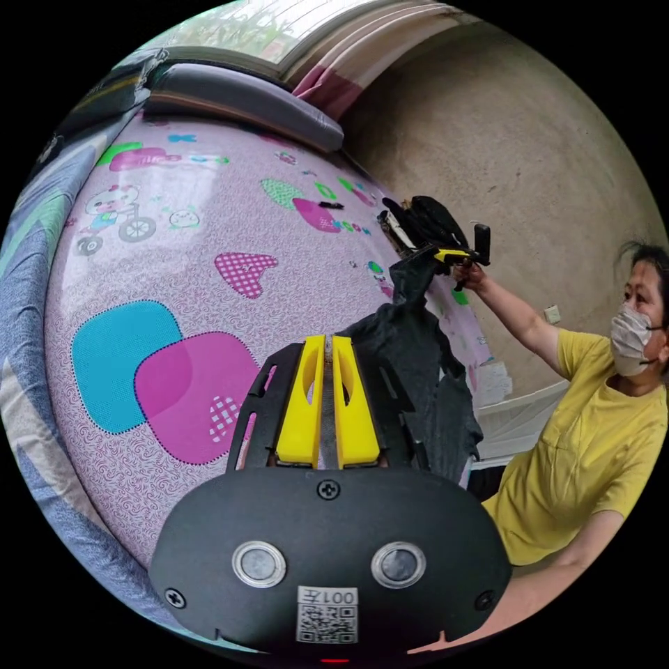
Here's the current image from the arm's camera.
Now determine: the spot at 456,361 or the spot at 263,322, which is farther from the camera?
the spot at 456,361

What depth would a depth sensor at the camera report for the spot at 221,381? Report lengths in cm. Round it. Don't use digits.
seventeen centimetres

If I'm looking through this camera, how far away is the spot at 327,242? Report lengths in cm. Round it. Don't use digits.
thirty-nine centimetres

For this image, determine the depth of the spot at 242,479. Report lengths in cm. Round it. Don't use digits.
five centimetres

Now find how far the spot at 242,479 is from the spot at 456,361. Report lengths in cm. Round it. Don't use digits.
sixty-nine centimetres

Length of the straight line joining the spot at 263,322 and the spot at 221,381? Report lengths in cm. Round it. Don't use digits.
nine centimetres

